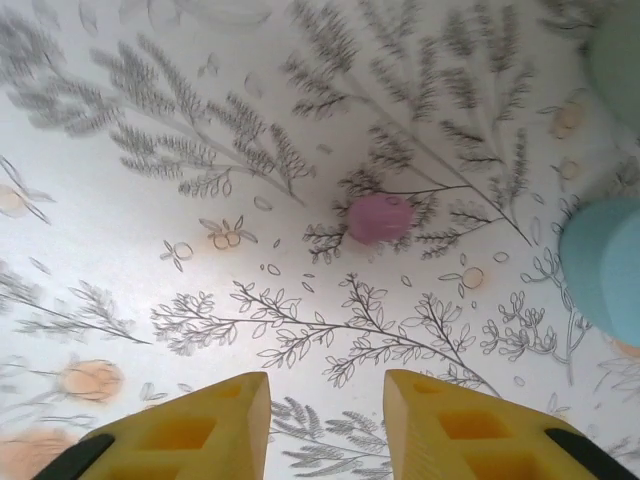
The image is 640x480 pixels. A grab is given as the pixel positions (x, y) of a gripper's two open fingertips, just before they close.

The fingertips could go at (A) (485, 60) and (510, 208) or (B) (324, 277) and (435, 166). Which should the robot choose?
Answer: B

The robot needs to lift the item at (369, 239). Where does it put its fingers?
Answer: [[360, 163], [389, 263]]

